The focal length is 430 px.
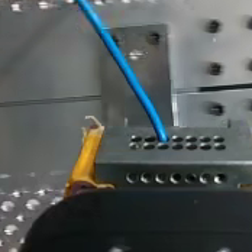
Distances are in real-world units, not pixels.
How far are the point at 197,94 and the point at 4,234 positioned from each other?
191 millimetres

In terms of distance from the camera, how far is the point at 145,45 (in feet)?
1.039

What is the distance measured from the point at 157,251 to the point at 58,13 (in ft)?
0.907

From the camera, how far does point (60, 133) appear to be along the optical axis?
0.343 meters

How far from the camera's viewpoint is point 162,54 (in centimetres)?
31.6

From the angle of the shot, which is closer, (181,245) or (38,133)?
(181,245)

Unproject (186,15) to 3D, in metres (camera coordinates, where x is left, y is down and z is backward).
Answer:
(-0.044, -0.081, -0.312)

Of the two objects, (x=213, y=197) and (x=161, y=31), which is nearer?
(x=213, y=197)

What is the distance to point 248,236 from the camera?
74 millimetres

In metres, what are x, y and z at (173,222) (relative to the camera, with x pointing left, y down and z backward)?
(-0.009, 0.018, -0.079)

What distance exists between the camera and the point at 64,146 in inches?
13.56

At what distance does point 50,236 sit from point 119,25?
25.8 centimetres

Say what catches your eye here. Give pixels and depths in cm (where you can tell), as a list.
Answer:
- blue cable (106, 39)
- grey connector (181, 165): 11.1 cm

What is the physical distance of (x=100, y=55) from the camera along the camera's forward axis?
1.067ft

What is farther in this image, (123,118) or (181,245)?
(123,118)

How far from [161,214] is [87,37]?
0.260 meters

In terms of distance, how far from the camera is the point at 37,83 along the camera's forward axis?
1.105 ft

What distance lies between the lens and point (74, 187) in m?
0.116
